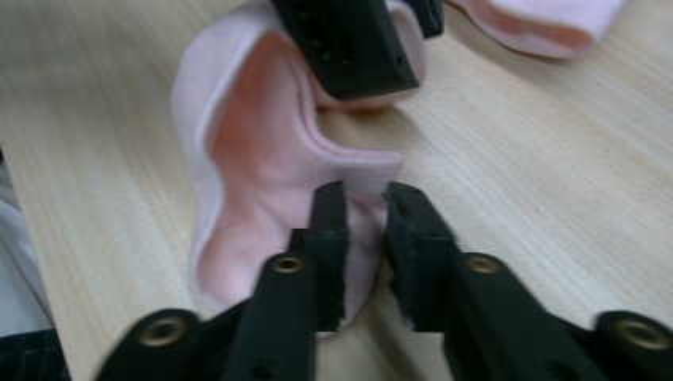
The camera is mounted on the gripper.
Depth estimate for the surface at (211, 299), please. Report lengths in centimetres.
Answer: 9.1
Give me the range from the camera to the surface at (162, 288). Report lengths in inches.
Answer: 4.6
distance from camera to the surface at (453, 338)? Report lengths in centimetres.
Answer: 6.8
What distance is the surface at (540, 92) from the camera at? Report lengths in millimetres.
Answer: 129
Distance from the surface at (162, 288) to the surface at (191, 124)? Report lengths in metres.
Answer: 0.061
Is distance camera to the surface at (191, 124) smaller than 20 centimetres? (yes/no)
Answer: yes
